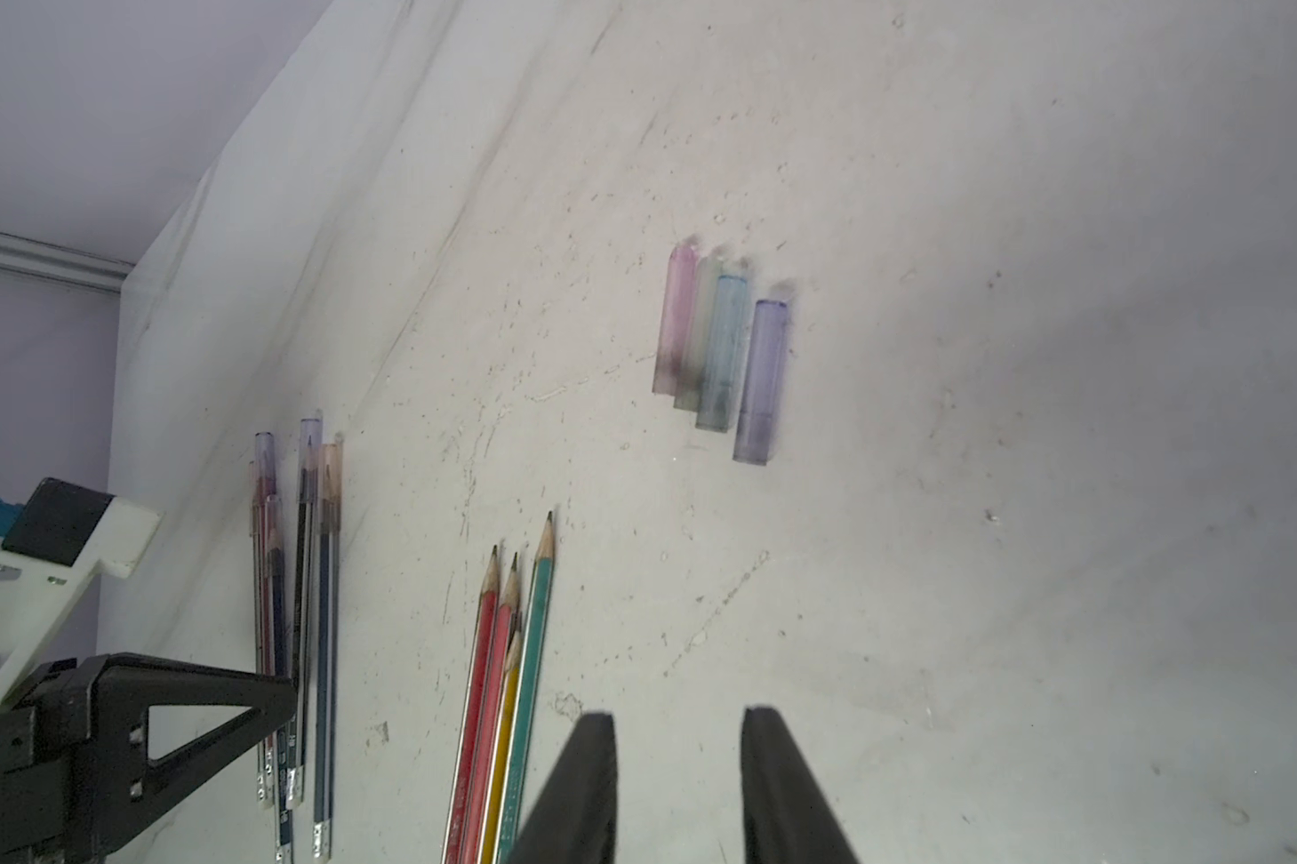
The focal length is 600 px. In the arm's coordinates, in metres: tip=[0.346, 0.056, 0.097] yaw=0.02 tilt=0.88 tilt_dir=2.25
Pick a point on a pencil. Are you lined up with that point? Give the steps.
Pencil: at (488, 587)
Going straight down, the gripper lands at: (857, 657)
Error right in the image ≈ -0.151 m
Error up in the image ≈ 0.009 m
Image right, in the arm's axes = (cos(yaw), sin(yaw)) = (cos(0.02), sin(0.02)) = (1.000, 0.020)
Image up, in the arm's axes = (-sin(yaw), cos(yaw)) = (-0.020, 1.000)
Move = error right × image right + error up × image up = -0.151 × (1.000, 0.020) + 0.009 × (-0.020, 1.000) = (-0.151, 0.006) m
Goal = tip + move = (0.346, 0.056) + (-0.151, 0.006) = (0.195, 0.062) m
Length of the move = √((-0.151)² + 0.006²) = 0.151 m
Lined up (within 0.02 m)? 0.151 ≥ 0.02, so no
